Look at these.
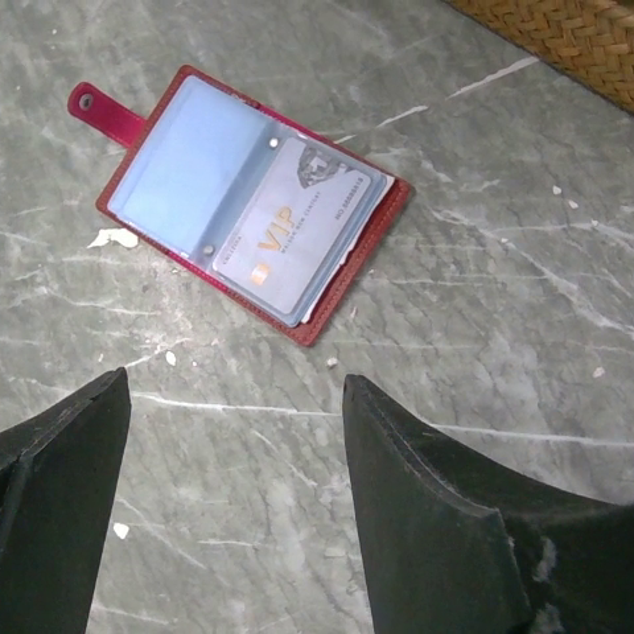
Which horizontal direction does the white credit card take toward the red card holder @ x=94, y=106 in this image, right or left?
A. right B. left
B
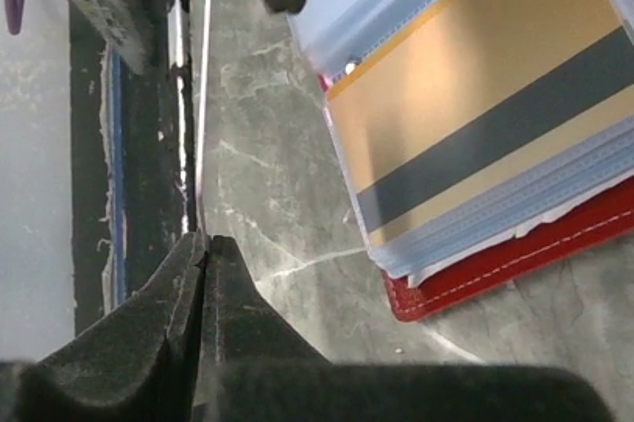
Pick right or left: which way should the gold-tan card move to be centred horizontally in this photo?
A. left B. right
A
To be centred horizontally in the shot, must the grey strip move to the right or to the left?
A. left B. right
A
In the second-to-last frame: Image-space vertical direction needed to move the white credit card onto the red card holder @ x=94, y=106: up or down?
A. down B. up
B
